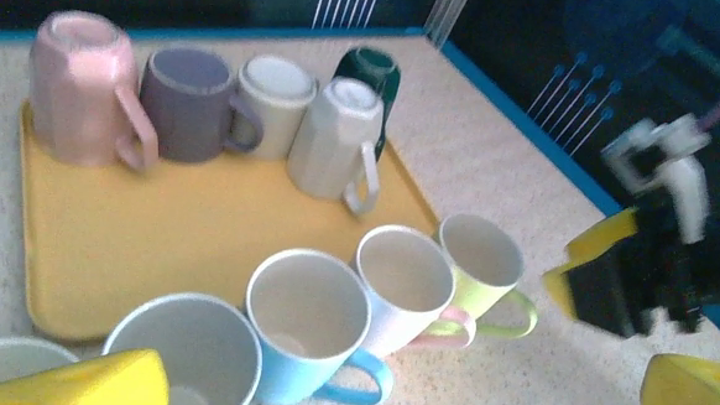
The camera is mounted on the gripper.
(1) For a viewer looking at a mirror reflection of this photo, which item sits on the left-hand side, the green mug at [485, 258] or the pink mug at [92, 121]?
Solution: the green mug
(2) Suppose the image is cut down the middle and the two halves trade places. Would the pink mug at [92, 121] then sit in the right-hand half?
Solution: yes
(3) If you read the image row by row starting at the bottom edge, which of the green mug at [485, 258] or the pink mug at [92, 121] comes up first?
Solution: the green mug
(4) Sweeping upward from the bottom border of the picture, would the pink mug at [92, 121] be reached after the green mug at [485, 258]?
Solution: yes
